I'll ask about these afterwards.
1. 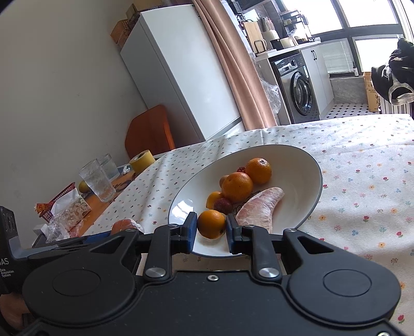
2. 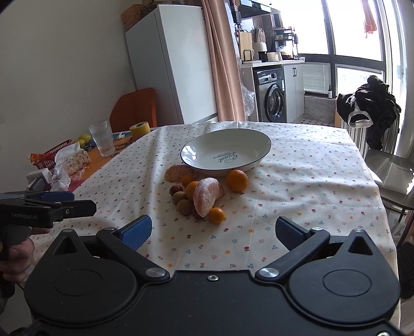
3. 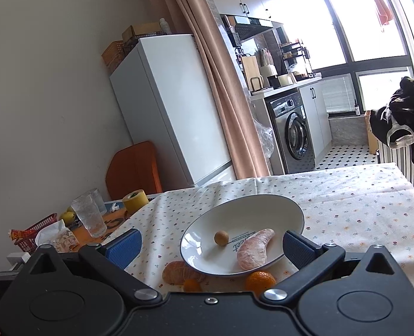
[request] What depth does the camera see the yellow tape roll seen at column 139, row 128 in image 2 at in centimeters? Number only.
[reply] 68.9
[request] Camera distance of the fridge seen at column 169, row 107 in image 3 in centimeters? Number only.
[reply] 108.4
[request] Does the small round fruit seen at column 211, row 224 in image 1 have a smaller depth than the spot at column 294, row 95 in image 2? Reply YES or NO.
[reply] YES
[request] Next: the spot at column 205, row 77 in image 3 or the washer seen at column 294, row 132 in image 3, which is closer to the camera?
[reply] spot at column 205, row 77 in image 3
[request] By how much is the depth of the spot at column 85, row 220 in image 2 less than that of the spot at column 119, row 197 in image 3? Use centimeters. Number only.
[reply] 101.2
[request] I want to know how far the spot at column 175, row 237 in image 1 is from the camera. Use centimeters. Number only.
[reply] 9.6
